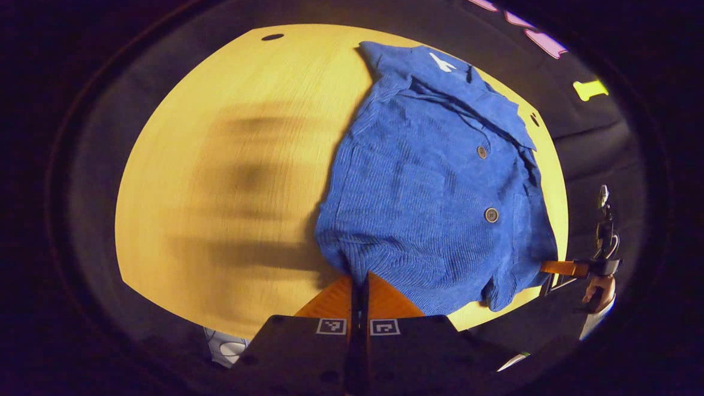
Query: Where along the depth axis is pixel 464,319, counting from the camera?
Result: 20.3 centimeters
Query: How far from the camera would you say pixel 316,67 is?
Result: 23.2 centimeters
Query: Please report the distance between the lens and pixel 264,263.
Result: 17.0 centimeters
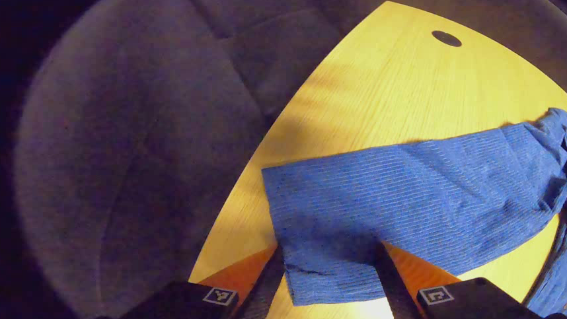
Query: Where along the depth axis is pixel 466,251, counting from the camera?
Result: 11.3 centimeters
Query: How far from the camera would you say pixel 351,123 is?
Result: 19.5 centimeters
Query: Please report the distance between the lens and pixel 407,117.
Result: 18.4 centimeters
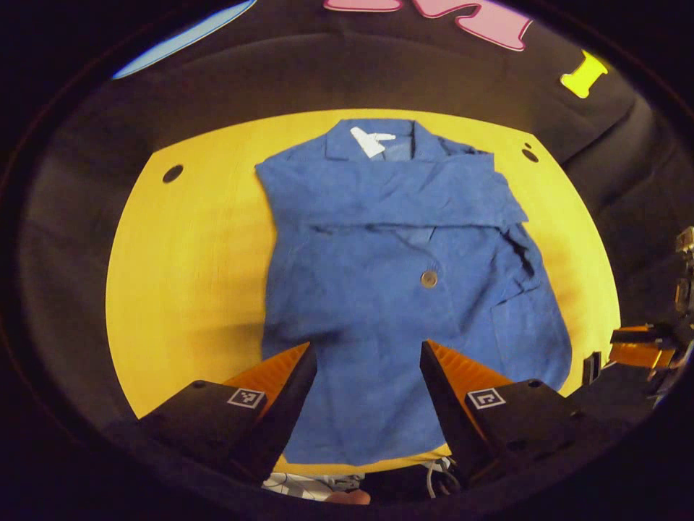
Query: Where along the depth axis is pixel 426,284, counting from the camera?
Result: 28.4 centimeters
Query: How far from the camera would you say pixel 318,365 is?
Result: 24.7 centimeters
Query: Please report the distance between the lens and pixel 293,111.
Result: 39.4 centimeters
